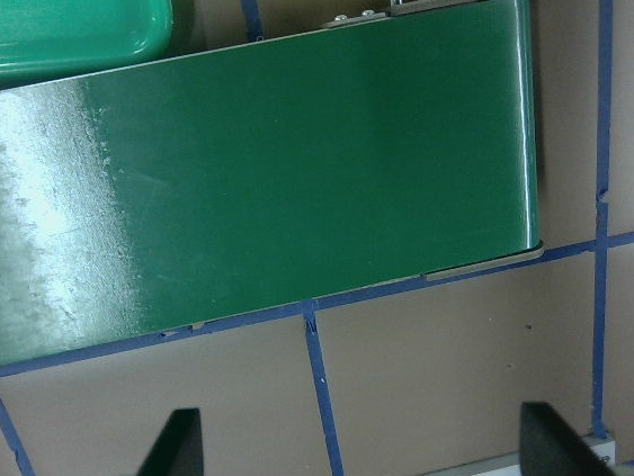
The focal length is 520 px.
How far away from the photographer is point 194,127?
0.28m

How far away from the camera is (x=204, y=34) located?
0.33 metres

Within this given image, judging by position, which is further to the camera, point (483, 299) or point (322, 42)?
point (483, 299)

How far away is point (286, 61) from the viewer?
0.27 meters

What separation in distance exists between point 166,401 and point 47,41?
270mm

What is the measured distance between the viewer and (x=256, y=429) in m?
0.43

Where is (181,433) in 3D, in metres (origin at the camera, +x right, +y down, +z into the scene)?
(-0.033, 0.048, 0.129)

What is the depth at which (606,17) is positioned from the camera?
35.1 centimetres

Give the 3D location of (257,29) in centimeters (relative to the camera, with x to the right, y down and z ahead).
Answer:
(-3.8, -13.2, 32.8)

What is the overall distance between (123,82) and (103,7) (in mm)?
82

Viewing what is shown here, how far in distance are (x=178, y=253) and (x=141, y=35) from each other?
0.427ft

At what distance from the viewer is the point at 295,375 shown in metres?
0.42

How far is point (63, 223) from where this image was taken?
0.29 meters

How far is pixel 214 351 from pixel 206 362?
0.46 inches

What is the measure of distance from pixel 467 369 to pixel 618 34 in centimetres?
27.6

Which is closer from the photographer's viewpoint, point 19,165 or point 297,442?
point 19,165

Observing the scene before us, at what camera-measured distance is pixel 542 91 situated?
0.36m

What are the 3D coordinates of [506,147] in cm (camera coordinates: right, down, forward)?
(10.9, -5.2, 30.0)

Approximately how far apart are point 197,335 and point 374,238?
6.62 inches

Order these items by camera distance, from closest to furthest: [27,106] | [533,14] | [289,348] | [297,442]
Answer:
[27,106] < [533,14] < [289,348] < [297,442]

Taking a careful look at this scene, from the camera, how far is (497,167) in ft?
0.99

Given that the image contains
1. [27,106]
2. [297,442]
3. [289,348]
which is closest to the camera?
[27,106]

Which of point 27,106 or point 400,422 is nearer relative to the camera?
point 27,106
